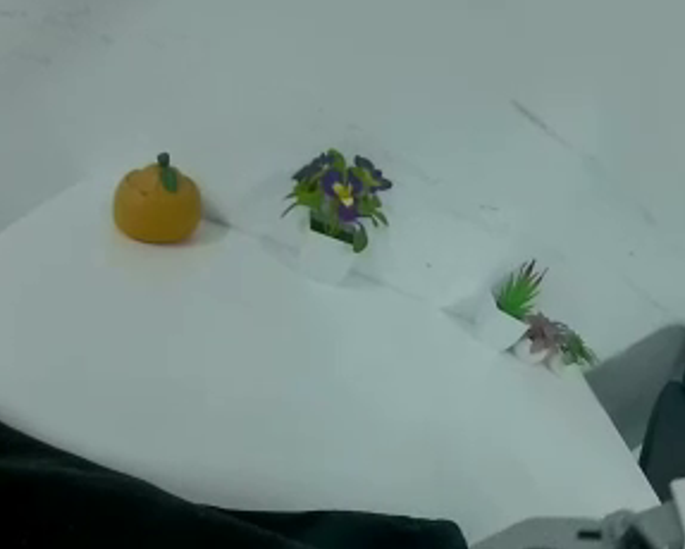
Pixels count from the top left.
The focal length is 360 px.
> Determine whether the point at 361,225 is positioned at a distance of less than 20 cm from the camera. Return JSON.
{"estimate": false}
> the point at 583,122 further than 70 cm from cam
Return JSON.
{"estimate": false}
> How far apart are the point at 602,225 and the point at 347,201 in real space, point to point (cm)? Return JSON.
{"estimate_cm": 39}
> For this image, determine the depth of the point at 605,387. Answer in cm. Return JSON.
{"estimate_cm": 64}
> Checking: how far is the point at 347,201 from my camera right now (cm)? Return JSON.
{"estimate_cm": 43}
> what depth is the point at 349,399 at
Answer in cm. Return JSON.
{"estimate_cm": 33}
